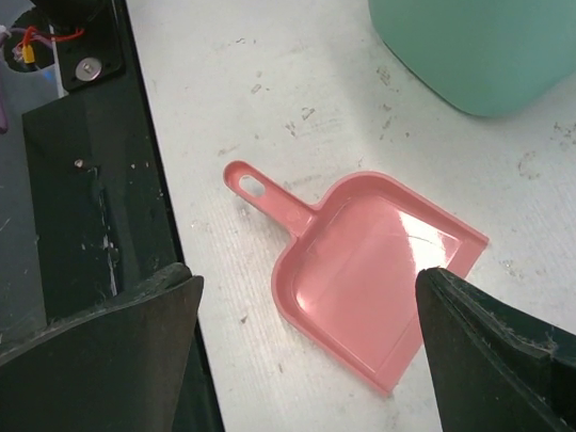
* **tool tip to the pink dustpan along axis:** 15.5 centimetres.
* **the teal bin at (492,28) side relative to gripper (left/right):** Right.
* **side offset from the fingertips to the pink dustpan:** Right: 5.2 centimetres.
